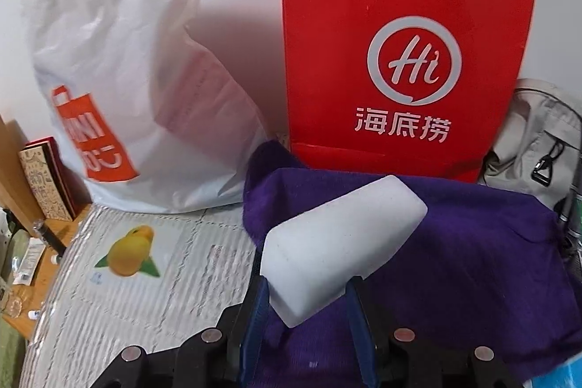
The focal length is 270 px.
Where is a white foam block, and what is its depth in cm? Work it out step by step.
Pixel: (342, 243)
Opposite edges: (315, 207), (365, 279)
Apparent size = √((365 − 315)² + (279 − 207)²) = 88 px
Physical size ≈ 3.8 cm
Depth = focal length × physical size / apparent size = 270 × 3.8 / 88 = 11.7 cm
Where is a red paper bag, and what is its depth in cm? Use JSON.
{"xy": [404, 57], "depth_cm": 19.0}
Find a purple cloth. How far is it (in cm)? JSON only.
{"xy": [465, 261], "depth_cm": 24.2}
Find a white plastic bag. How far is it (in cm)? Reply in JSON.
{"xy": [124, 84], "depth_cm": 13.6}
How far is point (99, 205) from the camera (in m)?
0.285
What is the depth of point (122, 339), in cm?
18.7
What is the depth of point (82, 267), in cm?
22.8
